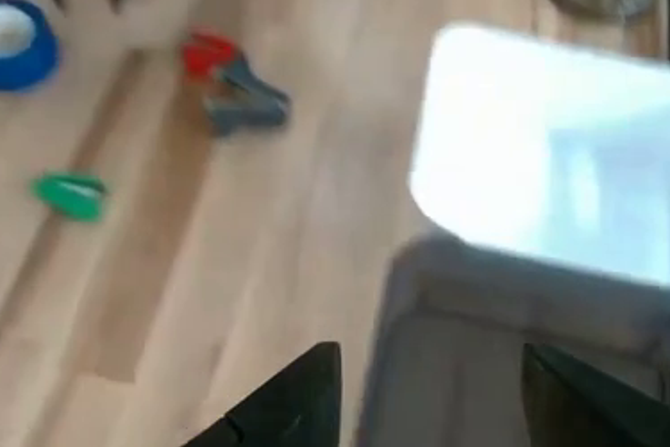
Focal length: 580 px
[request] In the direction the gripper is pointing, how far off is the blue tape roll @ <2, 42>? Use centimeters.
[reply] about 30.9 centimeters
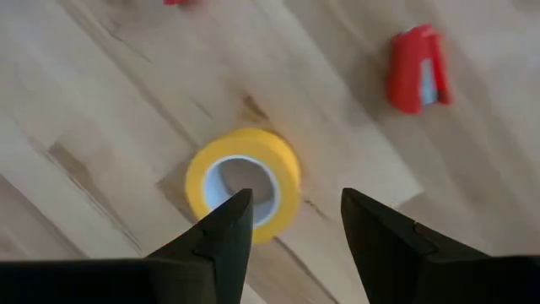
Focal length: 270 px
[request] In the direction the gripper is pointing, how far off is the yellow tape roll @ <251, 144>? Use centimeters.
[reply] about 4.0 centimeters
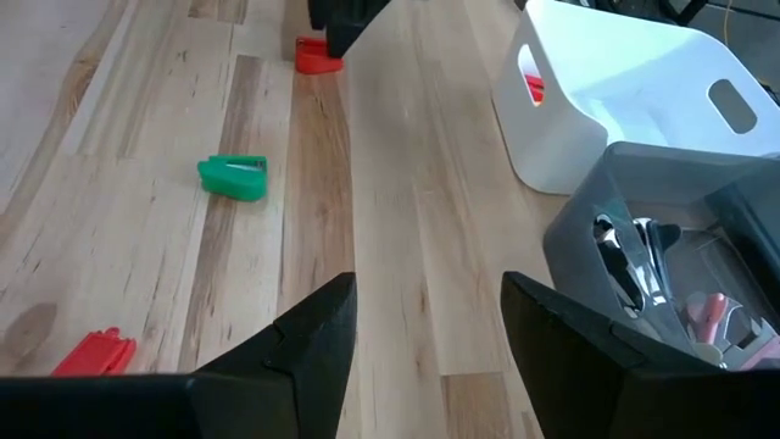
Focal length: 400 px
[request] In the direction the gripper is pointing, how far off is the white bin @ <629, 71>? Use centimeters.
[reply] about 29.6 centimeters
